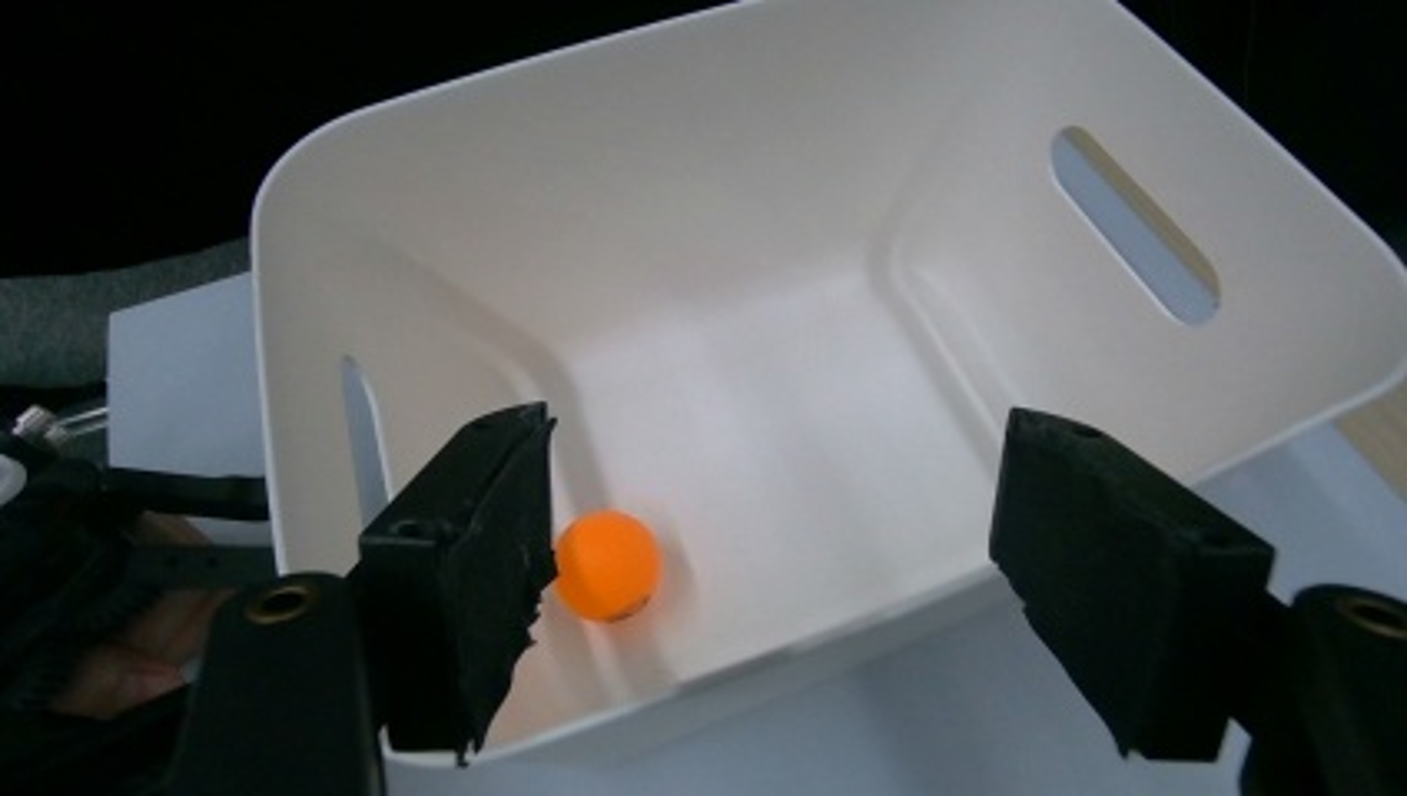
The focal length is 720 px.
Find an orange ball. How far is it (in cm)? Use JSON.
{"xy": [608, 552], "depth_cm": 26.5}
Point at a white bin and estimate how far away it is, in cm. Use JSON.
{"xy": [715, 230], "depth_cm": 29.9}
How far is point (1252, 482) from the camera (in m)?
0.30
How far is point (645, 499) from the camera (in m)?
0.30
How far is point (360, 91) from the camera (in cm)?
91.7
